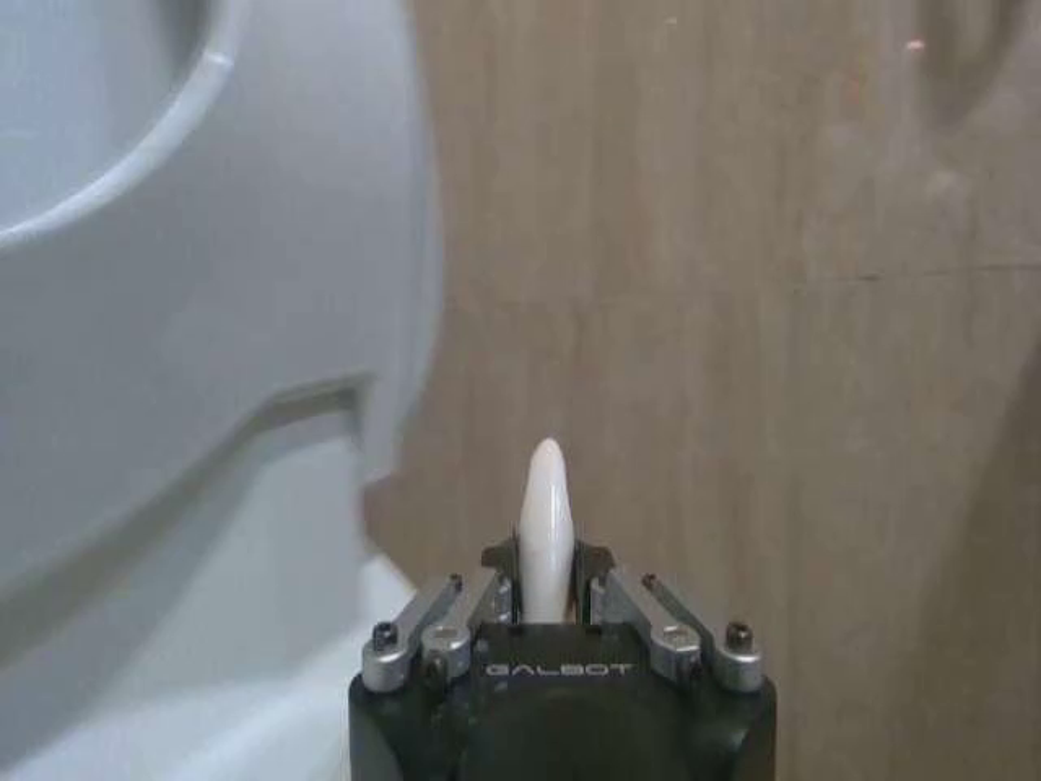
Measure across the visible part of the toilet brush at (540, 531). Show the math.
Actual size ≈ 2.2 cm
Edges: (516, 533), (573, 529)
Size in pixels = √((573 − 516)² + (533 − 529)²) = 57 px
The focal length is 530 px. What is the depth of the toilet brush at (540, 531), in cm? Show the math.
Depth = focal length × actual size ÷ size in pixels = 530 × 2.2 ÷ 57 = 20.5 cm
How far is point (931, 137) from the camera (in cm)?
36.7
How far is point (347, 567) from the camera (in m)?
0.24
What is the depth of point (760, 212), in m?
0.42
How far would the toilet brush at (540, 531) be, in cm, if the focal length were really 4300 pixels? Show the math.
Depth = focal length × actual size ÷ size in pixels = 4300 × 2.2 ÷ 57 = 166.0 cm
